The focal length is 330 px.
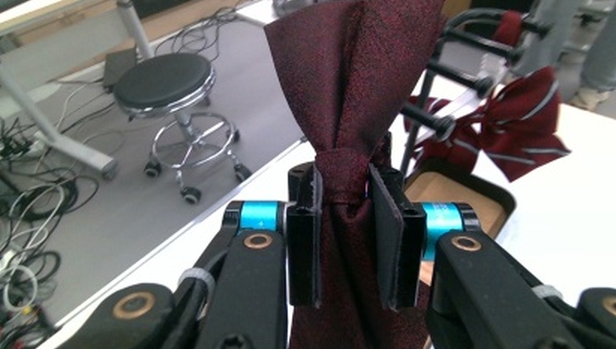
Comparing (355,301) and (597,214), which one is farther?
(597,214)

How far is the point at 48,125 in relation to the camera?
137.6 cm

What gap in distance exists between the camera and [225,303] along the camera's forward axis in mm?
53

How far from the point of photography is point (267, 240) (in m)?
0.072

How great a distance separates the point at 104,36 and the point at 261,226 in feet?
6.001

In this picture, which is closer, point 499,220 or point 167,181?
point 499,220

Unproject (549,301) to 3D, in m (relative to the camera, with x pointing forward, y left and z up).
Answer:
(0.058, -0.044, -0.023)

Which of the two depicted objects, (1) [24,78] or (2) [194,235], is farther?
(1) [24,78]

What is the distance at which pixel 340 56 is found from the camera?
9.6 centimetres

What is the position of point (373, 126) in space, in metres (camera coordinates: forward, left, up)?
(0.097, -0.020, 0.014)

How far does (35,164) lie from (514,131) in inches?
70.94

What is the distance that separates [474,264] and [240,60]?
6.746 ft

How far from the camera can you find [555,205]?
334 millimetres

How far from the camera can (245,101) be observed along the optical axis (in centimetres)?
165.4

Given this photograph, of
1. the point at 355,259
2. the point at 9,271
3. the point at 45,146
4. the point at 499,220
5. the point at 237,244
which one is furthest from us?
the point at 45,146

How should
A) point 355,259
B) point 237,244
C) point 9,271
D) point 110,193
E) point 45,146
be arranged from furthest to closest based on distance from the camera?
1. point 45,146
2. point 110,193
3. point 9,271
4. point 355,259
5. point 237,244

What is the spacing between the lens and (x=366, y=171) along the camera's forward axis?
0.099 m

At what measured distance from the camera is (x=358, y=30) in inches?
3.70

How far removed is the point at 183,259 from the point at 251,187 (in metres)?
0.114

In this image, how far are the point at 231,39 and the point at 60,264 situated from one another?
1640 millimetres

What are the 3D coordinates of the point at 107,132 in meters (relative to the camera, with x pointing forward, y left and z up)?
(1.559, 0.961, 0.200)

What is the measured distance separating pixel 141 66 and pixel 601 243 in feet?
4.036

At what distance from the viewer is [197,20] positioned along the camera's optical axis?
2398 mm
